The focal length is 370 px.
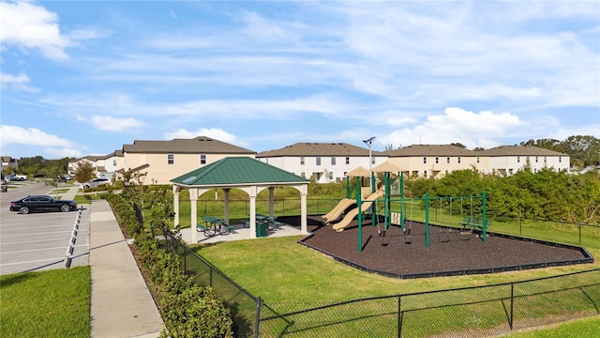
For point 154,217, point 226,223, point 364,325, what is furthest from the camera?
point 226,223

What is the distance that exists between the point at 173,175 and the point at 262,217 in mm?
32592

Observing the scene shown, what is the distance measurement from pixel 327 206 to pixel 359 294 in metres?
24.5

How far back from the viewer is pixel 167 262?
11.1 m

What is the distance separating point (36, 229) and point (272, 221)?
1451cm

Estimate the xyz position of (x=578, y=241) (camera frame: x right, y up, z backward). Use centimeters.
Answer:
(1426, -371, -1917)

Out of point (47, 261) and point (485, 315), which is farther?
point (47, 261)

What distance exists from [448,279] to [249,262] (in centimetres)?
722

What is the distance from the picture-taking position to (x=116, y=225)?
77.9 feet

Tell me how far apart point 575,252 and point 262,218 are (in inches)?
589

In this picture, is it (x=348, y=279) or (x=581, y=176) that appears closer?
(x=348, y=279)

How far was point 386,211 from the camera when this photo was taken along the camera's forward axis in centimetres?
2161

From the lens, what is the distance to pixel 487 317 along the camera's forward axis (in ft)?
29.3

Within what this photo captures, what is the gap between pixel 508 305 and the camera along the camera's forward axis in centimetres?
959

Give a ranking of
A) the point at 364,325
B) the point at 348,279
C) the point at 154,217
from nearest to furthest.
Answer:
the point at 364,325
the point at 348,279
the point at 154,217

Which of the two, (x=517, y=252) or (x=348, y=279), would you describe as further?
(x=517, y=252)

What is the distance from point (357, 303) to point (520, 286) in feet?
18.0

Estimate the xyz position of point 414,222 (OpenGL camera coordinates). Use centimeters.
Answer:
(751, -352, -2452)

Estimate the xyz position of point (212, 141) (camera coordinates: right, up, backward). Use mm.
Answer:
(-13455, 4245, -57562)

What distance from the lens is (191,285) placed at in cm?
960

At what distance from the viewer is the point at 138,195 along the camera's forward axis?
23.0 metres

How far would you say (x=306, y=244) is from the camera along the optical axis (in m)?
18.0

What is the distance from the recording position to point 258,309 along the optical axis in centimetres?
624
